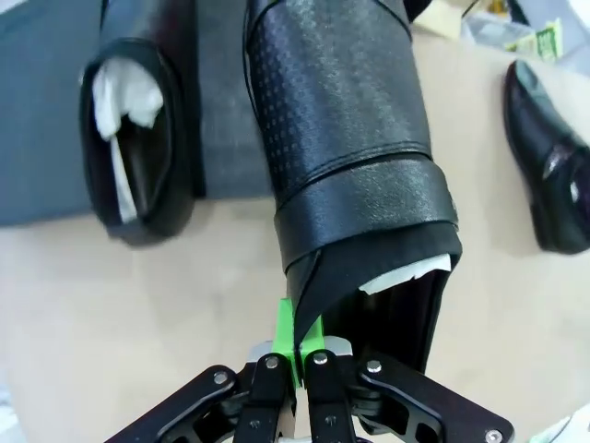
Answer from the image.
(1) What's the distance from my viewpoint to the dark stand @ [46, 138]? Tell me briefly.
Solution: Roughly 0.251 m.
(2) What's the camera's distance to the glossy black shoe @ [342, 138]? Tell me briefly.
Solution: The glossy black shoe @ [342, 138] sits about 0.105 m away.
(3) Is the spot at [191, 430] located more distant from the camera compared to the spot at [41, 386]? (yes/no)
Solution: No.
(4) Estimate the camera's range to the spot at [147, 283]. Tell me briefly.
Solution: About 0.328 m.
(5) Of the two, the spot at [520, 123] and the spot at [439, 173], which is closest to the camera? Tell me briefly.
Solution: Closer: the spot at [439, 173]
